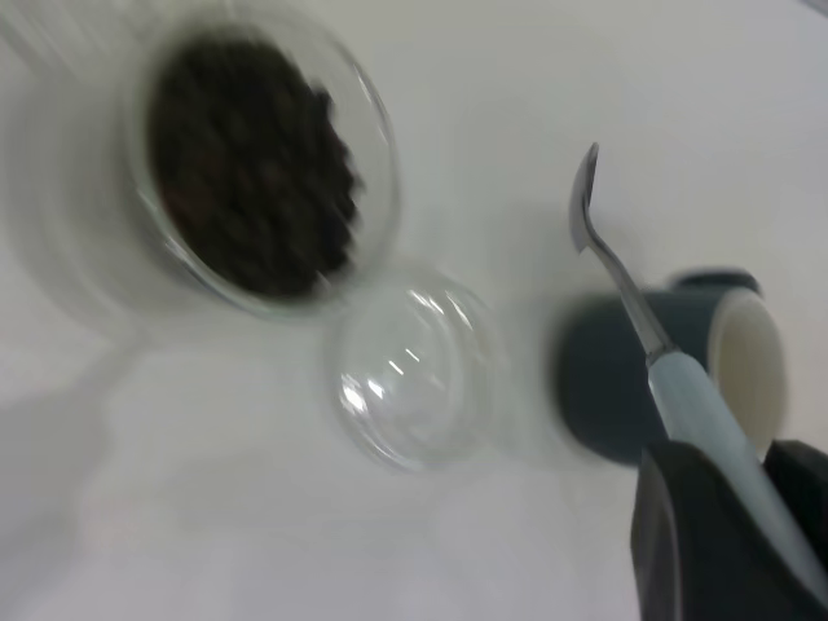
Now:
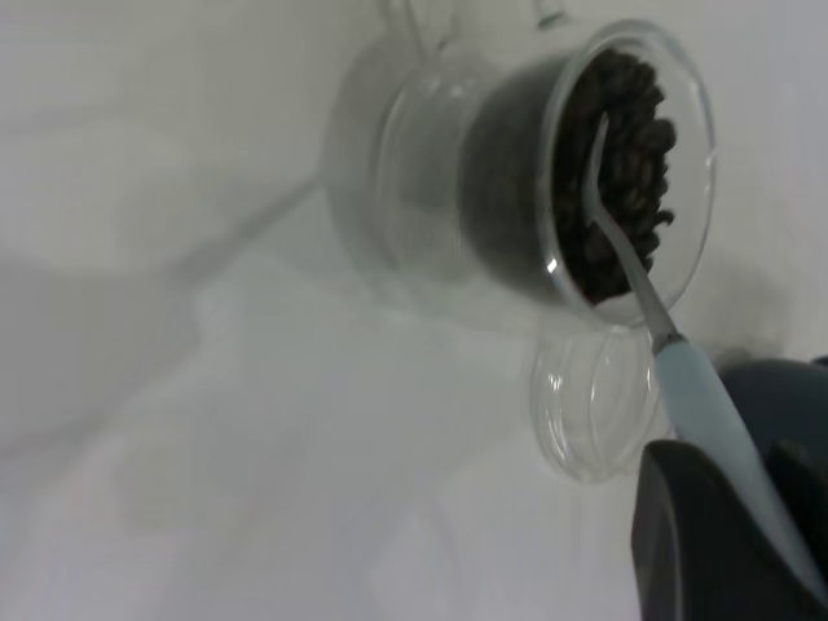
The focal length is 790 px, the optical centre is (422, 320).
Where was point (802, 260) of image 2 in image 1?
[645, 183]
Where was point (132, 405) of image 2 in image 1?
out of view
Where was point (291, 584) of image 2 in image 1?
out of view
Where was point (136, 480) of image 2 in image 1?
out of view
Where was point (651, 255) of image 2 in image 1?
[351, 227]
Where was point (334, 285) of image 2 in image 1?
[56, 338]
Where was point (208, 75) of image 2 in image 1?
out of view
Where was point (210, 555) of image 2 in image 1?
out of view
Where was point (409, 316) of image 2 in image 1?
[163, 347]
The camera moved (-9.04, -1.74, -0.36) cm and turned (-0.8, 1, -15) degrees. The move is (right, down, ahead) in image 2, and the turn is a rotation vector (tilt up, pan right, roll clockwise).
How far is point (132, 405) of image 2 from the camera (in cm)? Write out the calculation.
In image 1: out of view, so can't triangulate
Depth ≈ 21.6 cm
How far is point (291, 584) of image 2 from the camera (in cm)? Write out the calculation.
In image 1: out of view, so can't triangulate
Depth ≈ 25.9 cm
